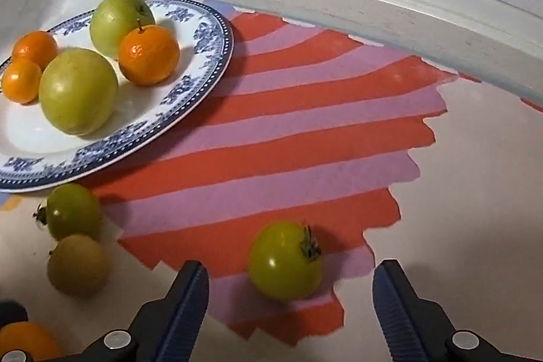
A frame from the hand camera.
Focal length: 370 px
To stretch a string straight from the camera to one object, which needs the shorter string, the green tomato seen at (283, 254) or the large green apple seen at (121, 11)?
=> the green tomato
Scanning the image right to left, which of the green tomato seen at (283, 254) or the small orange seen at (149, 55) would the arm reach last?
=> the small orange
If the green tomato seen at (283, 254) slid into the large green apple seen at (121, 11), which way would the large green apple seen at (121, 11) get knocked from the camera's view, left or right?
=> left
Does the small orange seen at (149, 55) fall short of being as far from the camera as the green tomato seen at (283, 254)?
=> no
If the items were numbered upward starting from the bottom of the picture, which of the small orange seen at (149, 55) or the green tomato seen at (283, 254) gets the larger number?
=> the small orange
